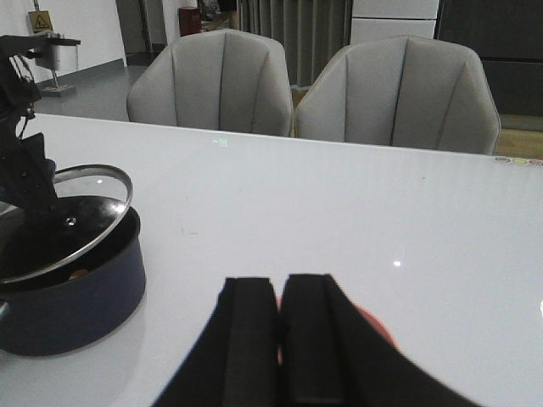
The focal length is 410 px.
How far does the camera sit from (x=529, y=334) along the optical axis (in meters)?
0.399

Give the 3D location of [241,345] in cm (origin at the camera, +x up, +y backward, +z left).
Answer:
(-3.0, -8.3, 0.7)

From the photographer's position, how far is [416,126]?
1.002m

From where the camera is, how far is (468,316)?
42.1 centimetres

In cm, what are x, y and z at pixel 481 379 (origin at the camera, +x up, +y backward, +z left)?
(-15.8, -35.8, -17.7)

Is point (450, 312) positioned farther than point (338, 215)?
No

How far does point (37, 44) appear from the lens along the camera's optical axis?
1.166 ft

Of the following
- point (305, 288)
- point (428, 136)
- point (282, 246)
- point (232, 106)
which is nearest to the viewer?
point (305, 288)

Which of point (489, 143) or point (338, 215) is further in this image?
point (489, 143)

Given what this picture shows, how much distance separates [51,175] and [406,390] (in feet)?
1.267

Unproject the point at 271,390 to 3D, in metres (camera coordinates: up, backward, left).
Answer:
(-0.034, -0.072, 0.001)

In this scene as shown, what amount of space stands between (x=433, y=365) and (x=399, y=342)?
3.4 cm

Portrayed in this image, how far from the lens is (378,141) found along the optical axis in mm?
1053

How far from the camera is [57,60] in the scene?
0.363m

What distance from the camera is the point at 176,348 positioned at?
0.396 m

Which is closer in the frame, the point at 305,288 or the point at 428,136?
the point at 305,288

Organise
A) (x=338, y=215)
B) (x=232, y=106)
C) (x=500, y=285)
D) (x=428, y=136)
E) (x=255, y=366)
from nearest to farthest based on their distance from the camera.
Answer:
(x=255, y=366) → (x=500, y=285) → (x=338, y=215) → (x=428, y=136) → (x=232, y=106)

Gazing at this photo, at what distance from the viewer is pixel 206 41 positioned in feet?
3.746

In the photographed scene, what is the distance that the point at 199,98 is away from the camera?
1.167m

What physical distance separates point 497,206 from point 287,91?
58.7 cm

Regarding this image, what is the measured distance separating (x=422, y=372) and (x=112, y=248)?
41.5cm

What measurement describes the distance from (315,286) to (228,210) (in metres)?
0.515
